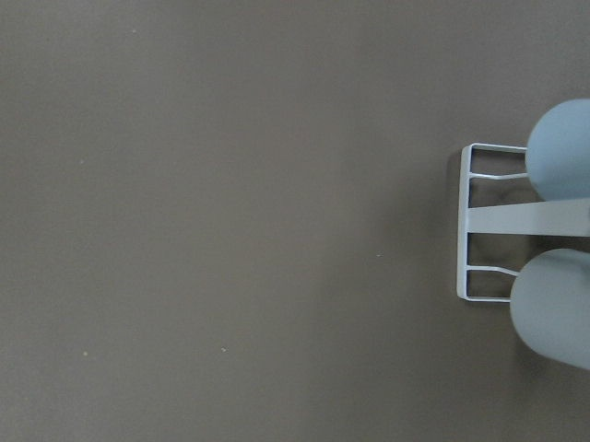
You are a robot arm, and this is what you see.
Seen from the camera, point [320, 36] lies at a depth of 0.357m.
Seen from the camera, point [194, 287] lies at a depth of 0.346m.
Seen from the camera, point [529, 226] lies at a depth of 0.269m.
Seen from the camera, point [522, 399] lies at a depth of 0.364m.
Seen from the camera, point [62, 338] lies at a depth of 0.338m.
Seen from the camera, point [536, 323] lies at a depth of 0.267m.
